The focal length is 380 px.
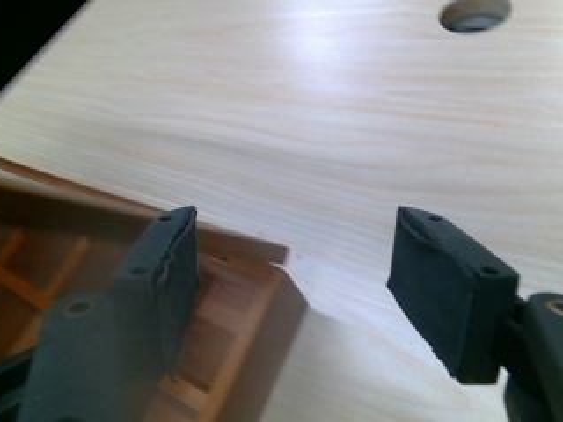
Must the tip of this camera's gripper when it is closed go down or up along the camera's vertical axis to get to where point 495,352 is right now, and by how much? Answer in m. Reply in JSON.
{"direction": "down", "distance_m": 0.021}

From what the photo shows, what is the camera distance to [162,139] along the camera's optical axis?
1.114ft

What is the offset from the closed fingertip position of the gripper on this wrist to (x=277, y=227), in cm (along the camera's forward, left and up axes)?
(14.2, 0.6, -0.5)

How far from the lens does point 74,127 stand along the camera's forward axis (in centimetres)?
39.9

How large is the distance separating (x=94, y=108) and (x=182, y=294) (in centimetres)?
39.2

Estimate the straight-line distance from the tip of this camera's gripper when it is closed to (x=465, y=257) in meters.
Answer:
0.05

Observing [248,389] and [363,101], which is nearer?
[248,389]

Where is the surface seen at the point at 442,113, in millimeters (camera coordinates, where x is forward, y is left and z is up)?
(263, -108, 66)

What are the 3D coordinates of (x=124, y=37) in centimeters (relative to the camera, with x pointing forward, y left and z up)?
(47.3, 20.0, 22.0)

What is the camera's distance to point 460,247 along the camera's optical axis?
81 millimetres

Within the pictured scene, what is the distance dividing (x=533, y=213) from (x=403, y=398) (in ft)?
0.39

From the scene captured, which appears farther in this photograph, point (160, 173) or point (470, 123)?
point (160, 173)

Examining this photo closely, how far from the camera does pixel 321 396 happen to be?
0.640 ft

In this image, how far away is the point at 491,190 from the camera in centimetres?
22.4

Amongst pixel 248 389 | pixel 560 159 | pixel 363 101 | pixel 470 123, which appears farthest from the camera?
pixel 363 101

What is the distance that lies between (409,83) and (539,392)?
0.26 metres

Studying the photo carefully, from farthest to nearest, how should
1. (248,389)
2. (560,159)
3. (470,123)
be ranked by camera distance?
(470,123)
(560,159)
(248,389)

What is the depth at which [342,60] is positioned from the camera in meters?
0.32

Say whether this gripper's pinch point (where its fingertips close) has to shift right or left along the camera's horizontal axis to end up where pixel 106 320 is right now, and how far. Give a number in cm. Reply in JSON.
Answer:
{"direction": "left", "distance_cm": 3.1}

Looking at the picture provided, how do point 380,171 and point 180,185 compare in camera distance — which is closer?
point 380,171

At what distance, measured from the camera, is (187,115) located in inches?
13.70

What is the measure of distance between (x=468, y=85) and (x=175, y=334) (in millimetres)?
267

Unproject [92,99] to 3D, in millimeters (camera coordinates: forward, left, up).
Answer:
(417, 213, 126)

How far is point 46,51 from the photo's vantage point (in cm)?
53.0

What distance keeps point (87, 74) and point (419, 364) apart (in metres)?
0.47

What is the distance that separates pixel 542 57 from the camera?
10.35 inches

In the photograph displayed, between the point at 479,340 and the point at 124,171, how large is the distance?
1.050 ft
